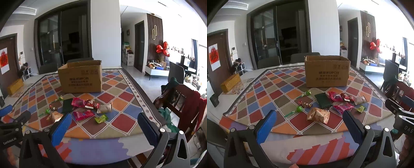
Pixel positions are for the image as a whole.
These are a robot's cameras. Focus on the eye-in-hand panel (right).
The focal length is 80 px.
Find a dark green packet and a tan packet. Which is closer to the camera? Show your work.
Dark green packet: at (322, 101), depth ≈ 31.9 cm
Tan packet: at (319, 115), depth ≈ 23.9 cm
Comparison: 23.9 < 31.9
Closer to the camera: tan packet
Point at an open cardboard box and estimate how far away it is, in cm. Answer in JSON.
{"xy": [326, 71], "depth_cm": 37.6}
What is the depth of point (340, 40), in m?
3.52
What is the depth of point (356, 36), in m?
2.32
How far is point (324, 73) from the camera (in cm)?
38.4
